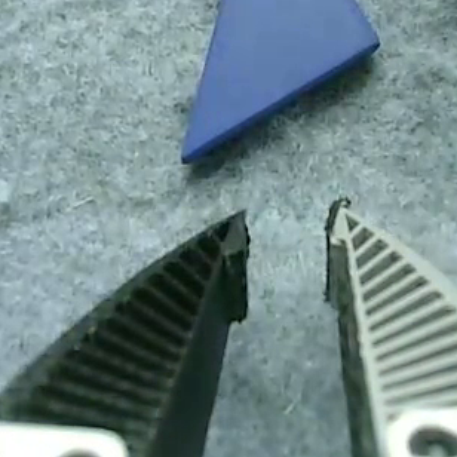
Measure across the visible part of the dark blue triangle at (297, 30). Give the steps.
Physical size ~ 3.3 cm
Opposite edges: (219, 10), (373, 51)
Size in the image = sqrt((373 - 219)**2 + (51 - 10)**2) = 159 px
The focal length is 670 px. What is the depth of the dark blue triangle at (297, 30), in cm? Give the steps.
Depth = focal length * physical size / size in the image = 670 * 3.3 / 159 = 13.9 cm
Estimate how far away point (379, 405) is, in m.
0.081
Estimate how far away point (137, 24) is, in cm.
14.8
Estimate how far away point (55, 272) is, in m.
0.141
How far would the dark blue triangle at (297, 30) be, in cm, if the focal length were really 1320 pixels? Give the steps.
Depth = focal length * physical size / size in the image = 1320 * 3.3 / 159 = 27.4 cm
